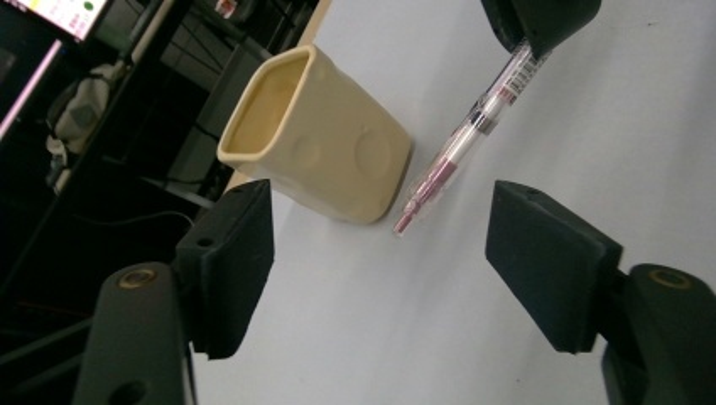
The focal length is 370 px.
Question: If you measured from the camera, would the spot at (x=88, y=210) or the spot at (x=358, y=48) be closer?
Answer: That would be the spot at (x=358, y=48).

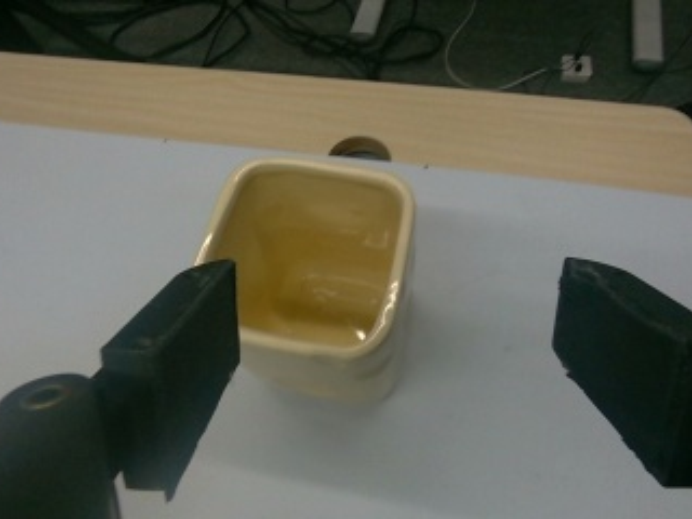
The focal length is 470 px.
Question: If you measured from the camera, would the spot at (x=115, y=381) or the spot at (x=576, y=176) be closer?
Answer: That would be the spot at (x=115, y=381).

